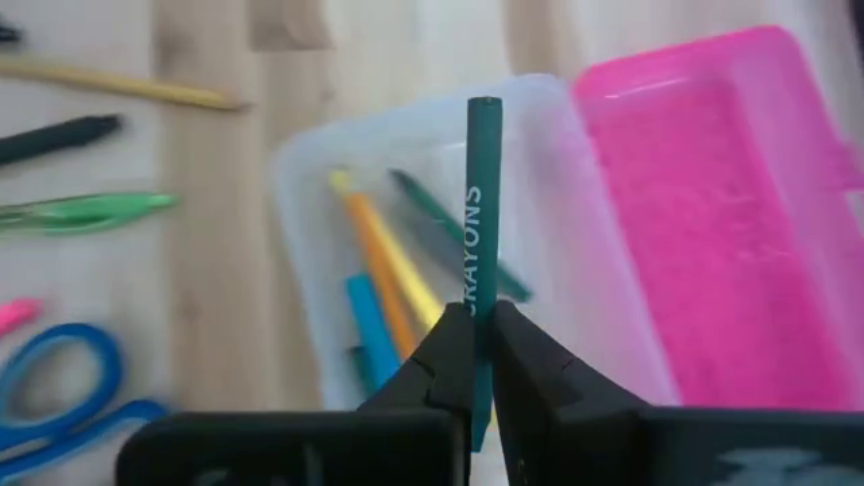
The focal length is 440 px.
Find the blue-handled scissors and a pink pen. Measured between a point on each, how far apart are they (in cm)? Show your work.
Blue-handled scissors: at (70, 429), depth ≈ 17.5 cm
Pink pen: at (22, 309), depth ≈ 17.9 cm
Gap in the image plane ≈ 5.3 cm
Depth gap = 17.9 - 17.5 = 0.4 cm
Total distance = √(gap in the image plane² + depth gap²) = √(5.3² + 0.4²) = 5.3 cm
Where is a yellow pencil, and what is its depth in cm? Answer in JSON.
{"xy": [22, 68], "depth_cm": 19.3}
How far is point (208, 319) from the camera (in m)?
0.19
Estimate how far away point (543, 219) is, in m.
0.22
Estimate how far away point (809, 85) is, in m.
0.22
